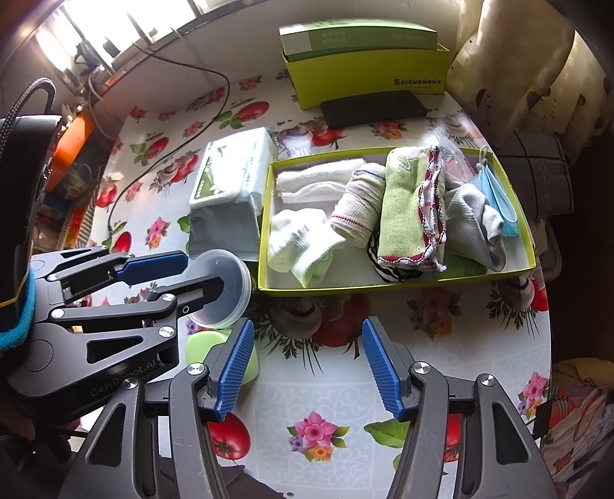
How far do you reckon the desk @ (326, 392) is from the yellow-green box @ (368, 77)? 0.434 m
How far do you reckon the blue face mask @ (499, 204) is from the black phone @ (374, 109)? 0.228 m
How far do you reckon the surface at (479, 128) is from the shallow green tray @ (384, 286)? 0.442 m
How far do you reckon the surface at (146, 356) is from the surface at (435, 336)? 0.222 m
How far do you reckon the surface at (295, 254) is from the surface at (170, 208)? 0.252 m
